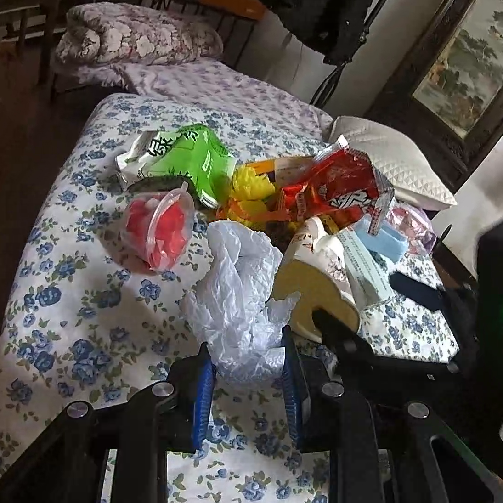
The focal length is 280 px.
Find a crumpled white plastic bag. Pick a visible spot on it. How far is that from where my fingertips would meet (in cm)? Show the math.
Where the fingertips would meet: pixel (248, 339), depth ≈ 13.1 cm
Crumpled white plastic bag: pixel (239, 292), depth ≈ 11.6 cm
Ahead = object depth − fingertip depth = 11.6 − 13.1 = -1.5 cm
Right of the fingertips ≈ -0.4 cm
Down from the fingertips ≈ -2.4 cm
Total distance = √(ahead² + right² + down²) = √((-1.5)² + (-0.4)² + (-2.4)²) = 2.9 cm
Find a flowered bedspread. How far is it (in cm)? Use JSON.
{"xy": [73, 329], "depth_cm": 14.3}
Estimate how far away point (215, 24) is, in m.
1.268
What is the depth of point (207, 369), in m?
0.093
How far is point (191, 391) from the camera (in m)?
0.079
